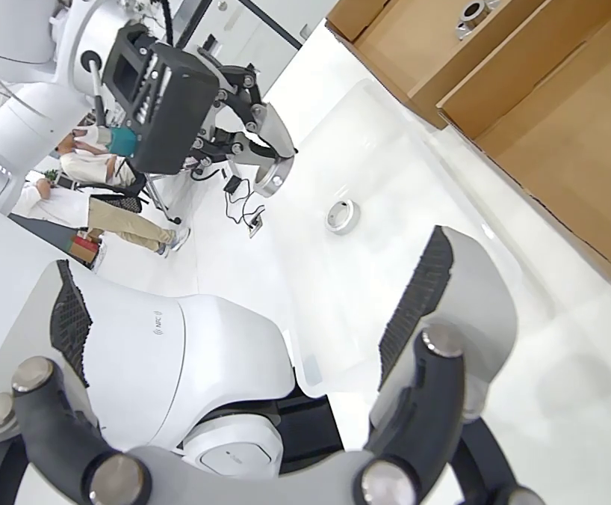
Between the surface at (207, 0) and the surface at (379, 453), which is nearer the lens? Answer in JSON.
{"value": "surface at (379, 453)"}
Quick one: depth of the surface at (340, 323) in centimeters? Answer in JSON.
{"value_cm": 44.3}
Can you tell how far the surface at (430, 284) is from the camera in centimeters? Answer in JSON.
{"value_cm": 9.0}
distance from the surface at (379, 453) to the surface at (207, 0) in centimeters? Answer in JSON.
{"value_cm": 101.0}
